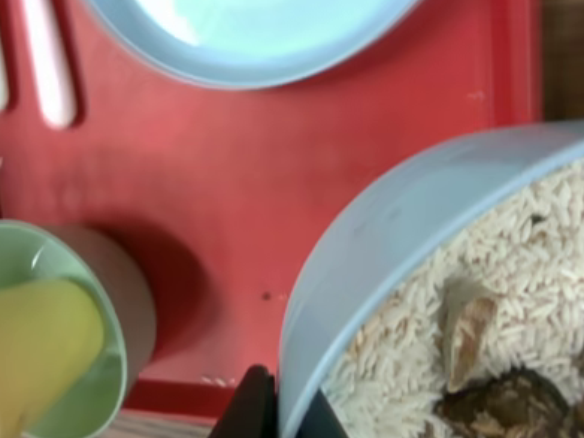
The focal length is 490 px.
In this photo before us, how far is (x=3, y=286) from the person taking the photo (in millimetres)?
270

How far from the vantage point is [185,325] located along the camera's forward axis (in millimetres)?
261

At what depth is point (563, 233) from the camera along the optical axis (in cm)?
11.3

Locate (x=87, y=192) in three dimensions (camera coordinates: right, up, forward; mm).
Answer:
(-112, 15, 261)

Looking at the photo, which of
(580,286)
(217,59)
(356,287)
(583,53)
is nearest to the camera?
(356,287)

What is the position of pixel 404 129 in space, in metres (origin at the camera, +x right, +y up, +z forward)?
(0.047, 0.038, 0.204)

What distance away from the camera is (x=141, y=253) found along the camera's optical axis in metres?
0.26

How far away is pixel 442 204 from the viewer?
3.01 inches

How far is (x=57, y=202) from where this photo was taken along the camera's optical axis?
270 mm

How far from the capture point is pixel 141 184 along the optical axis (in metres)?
0.25

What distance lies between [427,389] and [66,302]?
20.0 cm

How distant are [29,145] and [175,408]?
167 mm

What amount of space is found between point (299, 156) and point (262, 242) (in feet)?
0.15

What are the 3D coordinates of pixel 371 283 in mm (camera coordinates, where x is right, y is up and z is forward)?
(12, -10, 75)

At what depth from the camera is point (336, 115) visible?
0.692 ft

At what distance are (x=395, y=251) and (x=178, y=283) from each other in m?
0.20

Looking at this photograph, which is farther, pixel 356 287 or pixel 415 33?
pixel 415 33

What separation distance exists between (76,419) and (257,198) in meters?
0.15

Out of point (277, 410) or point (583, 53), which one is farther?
point (583, 53)

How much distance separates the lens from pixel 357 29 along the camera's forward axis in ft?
0.63

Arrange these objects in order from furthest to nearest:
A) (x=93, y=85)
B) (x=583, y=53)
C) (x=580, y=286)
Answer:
(x=93, y=85), (x=583, y=53), (x=580, y=286)

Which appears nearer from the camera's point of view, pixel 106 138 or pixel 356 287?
pixel 356 287

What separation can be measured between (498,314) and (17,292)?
22.8 cm
